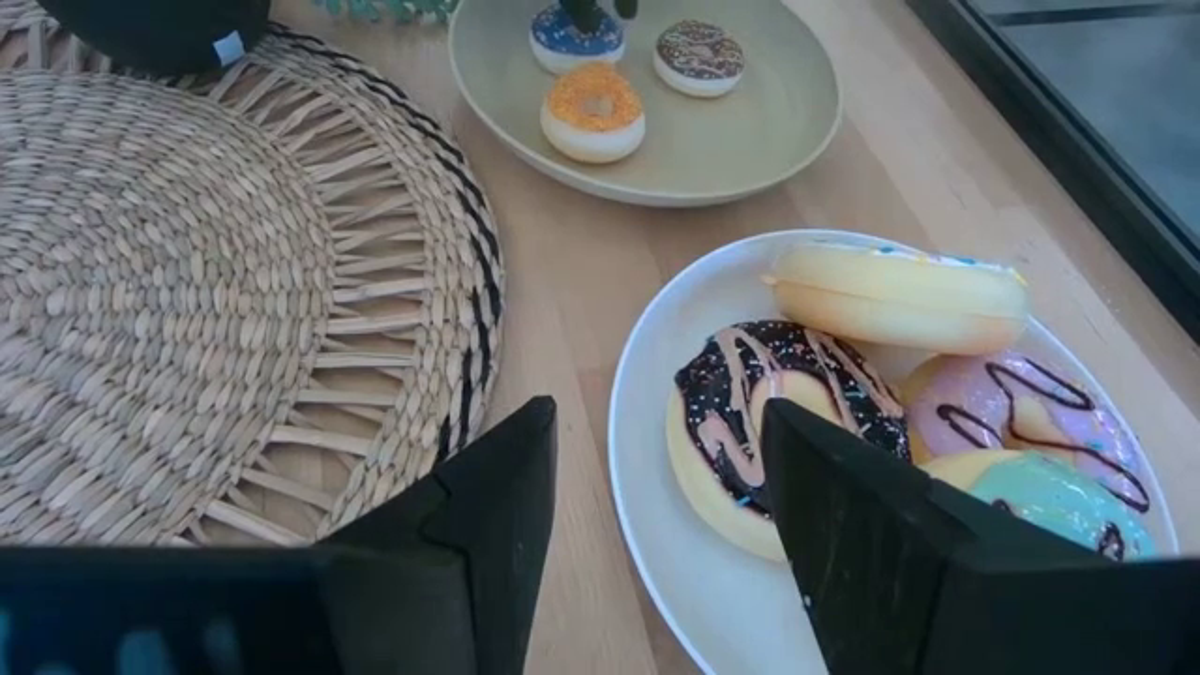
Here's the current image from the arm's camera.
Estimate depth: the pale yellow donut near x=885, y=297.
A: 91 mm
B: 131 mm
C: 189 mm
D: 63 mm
C
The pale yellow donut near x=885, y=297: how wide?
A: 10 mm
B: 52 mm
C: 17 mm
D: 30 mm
D
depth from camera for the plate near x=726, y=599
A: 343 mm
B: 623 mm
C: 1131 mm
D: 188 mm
D
